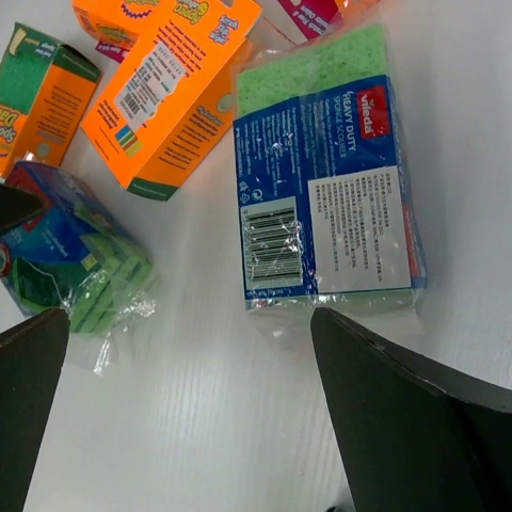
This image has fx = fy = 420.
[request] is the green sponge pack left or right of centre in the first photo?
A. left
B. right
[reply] A
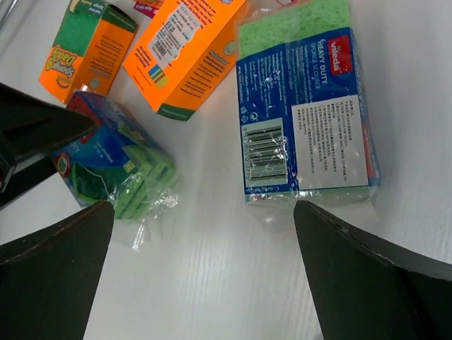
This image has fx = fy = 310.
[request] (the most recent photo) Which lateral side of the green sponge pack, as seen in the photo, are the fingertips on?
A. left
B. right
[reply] B
